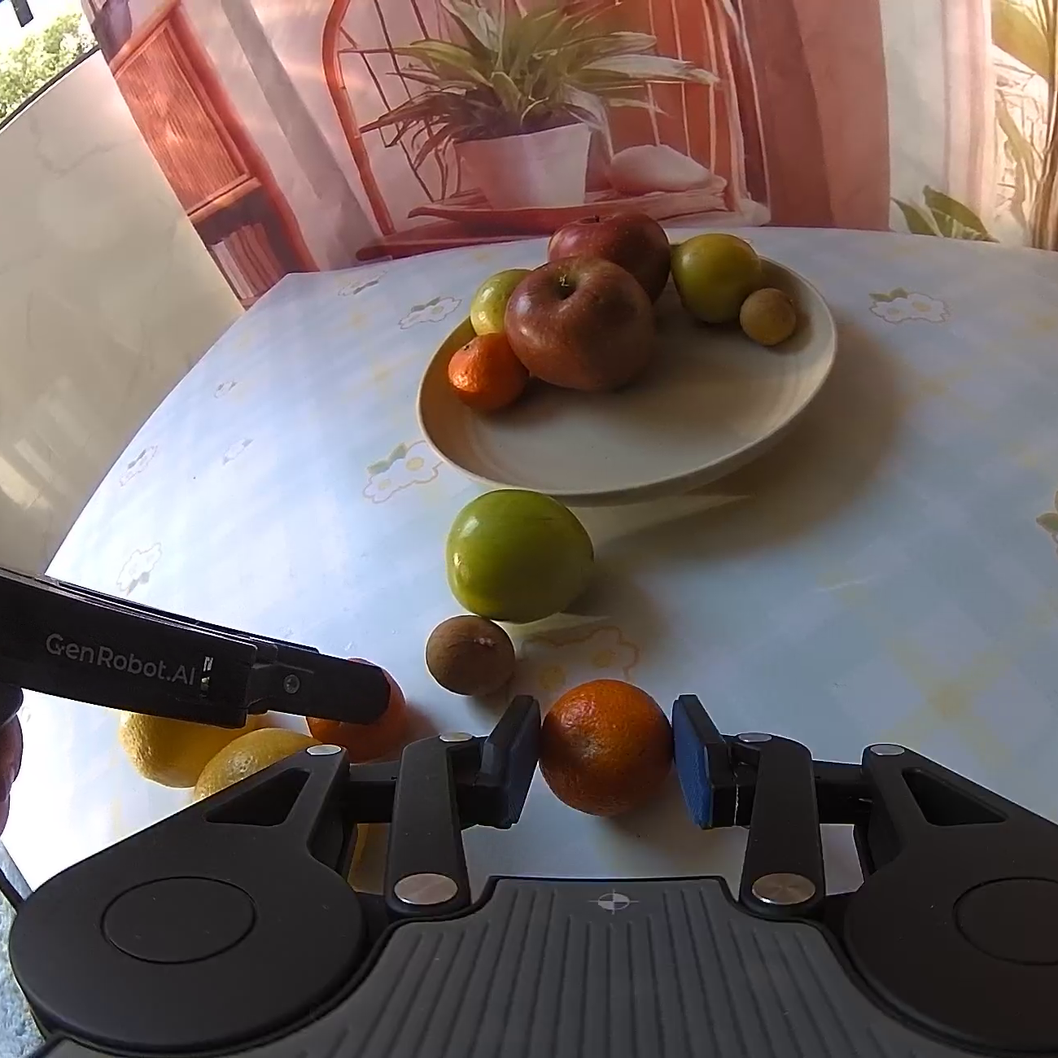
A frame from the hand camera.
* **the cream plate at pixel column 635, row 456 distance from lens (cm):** 24.9
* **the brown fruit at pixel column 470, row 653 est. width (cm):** 3.0
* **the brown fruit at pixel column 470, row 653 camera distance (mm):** 190
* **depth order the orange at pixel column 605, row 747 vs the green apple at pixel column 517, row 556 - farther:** green apple
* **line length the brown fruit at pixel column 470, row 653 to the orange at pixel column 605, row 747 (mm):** 73
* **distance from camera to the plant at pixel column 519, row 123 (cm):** 44.3
